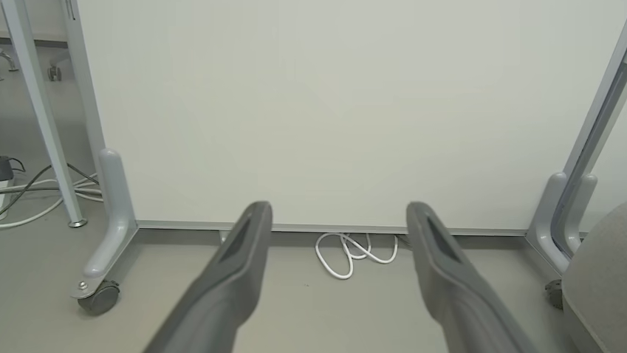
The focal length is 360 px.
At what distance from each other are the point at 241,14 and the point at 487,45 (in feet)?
1.420

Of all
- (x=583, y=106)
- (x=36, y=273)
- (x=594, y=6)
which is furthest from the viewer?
(x=36, y=273)

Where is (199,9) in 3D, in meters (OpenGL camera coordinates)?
(-0.182, 0.272, -0.610)

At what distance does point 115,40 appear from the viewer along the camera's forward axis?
24.99 inches

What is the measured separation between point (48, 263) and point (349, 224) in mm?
644

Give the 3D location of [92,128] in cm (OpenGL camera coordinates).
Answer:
(-40.7, 8.8, -70.8)

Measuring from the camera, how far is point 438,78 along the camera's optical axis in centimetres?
66.1

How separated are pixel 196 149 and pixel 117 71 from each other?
185 mm

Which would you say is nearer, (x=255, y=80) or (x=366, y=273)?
(x=255, y=80)

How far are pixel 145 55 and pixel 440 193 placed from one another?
63.2cm

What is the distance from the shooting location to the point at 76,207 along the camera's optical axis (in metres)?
0.905

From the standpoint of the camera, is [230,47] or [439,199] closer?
[230,47]

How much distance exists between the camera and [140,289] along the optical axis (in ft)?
2.421

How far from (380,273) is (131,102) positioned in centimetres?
60.6

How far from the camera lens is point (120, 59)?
0.650 m

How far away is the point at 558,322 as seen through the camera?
68.2 centimetres

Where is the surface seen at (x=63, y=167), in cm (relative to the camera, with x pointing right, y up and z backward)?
(-56.3, 2.0, -86.8)

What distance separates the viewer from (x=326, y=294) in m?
0.740

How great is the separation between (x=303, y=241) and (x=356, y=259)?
139 millimetres

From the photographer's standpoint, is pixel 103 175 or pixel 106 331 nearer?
pixel 106 331

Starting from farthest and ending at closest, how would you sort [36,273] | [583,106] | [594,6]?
[36,273] > [583,106] > [594,6]

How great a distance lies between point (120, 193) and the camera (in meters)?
0.768

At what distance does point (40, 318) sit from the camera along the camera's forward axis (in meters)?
0.671
